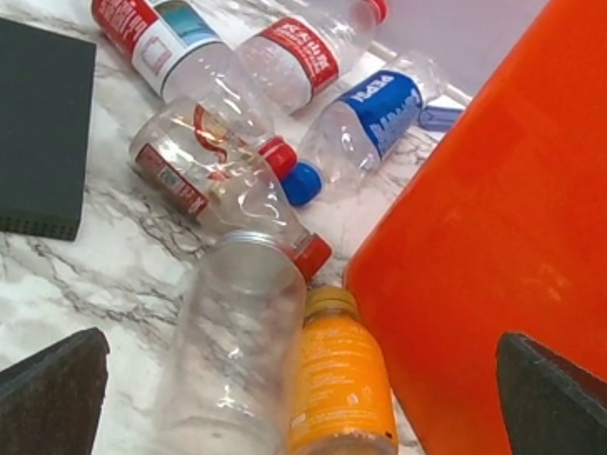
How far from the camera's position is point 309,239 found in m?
0.45

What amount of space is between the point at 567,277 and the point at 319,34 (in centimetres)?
34.8

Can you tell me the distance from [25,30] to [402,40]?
389mm

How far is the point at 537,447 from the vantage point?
118 millimetres

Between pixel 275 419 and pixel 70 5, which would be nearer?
pixel 275 419

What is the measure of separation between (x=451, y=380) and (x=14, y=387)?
335 millimetres

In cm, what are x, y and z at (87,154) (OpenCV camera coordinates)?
(-14.7, -5.0, 45.7)

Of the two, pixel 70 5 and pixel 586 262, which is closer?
pixel 586 262

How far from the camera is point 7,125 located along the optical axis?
1.349ft

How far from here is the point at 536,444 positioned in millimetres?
119

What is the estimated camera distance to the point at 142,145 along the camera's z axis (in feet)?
1.39

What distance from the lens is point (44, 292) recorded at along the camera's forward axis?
385 mm

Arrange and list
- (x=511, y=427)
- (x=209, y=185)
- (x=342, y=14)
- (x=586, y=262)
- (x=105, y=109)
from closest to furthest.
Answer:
(x=511, y=427) → (x=586, y=262) → (x=209, y=185) → (x=105, y=109) → (x=342, y=14)

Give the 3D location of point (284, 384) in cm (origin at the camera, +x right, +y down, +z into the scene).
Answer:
(-1.1, 9.0, 37.3)

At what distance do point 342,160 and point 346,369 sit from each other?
216 millimetres

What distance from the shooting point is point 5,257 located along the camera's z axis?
0.39 meters

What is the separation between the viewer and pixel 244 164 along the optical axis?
0.45 metres

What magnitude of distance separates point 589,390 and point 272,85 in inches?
18.07

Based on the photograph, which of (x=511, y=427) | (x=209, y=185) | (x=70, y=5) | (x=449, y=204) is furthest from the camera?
(x=70, y=5)

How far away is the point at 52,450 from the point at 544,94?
28.0 cm

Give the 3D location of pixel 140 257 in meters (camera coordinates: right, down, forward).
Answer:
(-0.105, 0.020, 0.427)

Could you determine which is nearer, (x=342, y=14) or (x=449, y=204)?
(x=449, y=204)

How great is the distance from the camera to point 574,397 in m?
0.10
